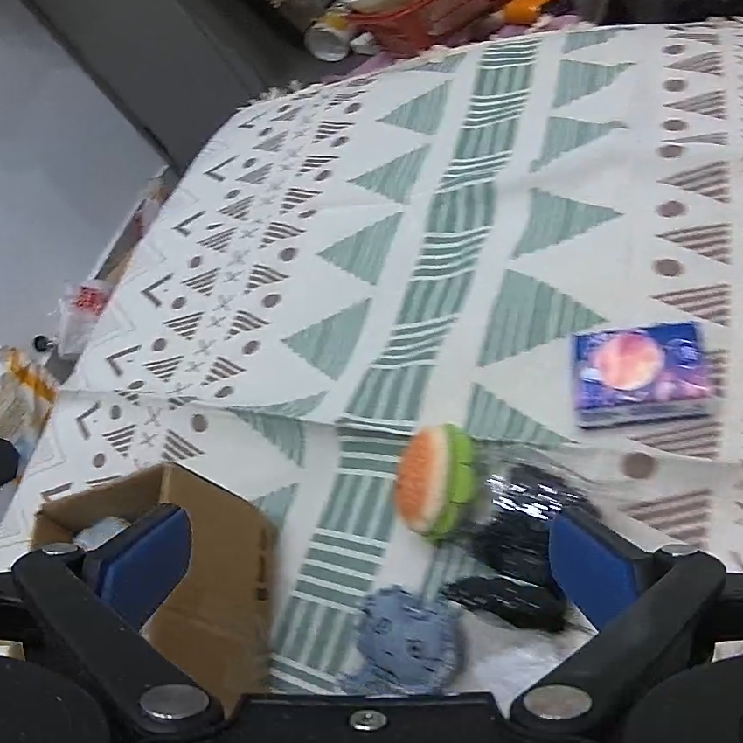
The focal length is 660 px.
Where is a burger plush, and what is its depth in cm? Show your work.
Position in the image: (434, 479)
Opposite edges: (407, 527), (465, 433)
Size in pixels = sqrt((465 - 407)^2 + (527 - 433)^2) = 110 px
Physical size: about 5.8 cm
Distance from the camera = focal length * physical size / size in pixels = 660 * 5.8 / 110 = 34.8 cm
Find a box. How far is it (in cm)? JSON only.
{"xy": [217, 565], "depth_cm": 34.7}
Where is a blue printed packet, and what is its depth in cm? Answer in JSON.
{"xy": [645, 376], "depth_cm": 31.0}
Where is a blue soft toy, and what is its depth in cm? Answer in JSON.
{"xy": [411, 642], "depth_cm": 30.1}
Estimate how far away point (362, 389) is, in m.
0.422
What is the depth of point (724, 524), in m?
0.271
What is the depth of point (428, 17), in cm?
61.1
